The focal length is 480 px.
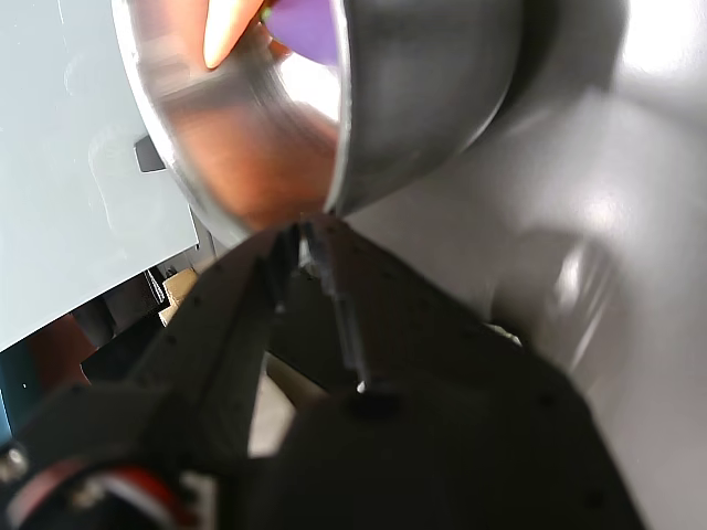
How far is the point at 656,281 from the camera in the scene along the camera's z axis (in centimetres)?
14.8

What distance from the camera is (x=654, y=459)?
0.559 ft

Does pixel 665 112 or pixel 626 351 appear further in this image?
pixel 626 351

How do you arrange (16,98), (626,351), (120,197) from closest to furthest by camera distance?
(626,351), (16,98), (120,197)

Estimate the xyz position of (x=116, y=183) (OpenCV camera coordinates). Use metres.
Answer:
(-0.260, -0.098, 0.494)

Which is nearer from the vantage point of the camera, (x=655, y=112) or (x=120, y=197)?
(x=655, y=112)

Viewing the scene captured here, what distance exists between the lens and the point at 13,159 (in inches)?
15.49

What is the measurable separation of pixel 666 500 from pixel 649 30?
0.218 m

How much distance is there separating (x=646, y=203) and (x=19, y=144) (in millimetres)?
528

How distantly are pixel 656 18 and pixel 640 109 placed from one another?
3.5cm

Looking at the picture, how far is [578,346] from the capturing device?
190 mm

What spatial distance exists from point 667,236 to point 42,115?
526mm

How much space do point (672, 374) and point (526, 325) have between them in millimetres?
79

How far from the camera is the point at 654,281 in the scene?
5.84 inches

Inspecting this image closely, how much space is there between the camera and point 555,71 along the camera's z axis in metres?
0.146

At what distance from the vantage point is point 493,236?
206mm

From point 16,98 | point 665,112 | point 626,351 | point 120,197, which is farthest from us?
point 120,197

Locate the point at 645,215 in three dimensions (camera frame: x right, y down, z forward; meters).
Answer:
(0.110, -0.019, 0.142)

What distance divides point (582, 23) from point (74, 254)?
550 millimetres

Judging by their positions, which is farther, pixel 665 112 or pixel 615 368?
pixel 615 368

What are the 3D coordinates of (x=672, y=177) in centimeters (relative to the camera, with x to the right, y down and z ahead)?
(11.4, -3.1, 12.7)

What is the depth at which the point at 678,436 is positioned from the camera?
6.13 inches

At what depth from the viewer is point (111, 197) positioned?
1.631 feet
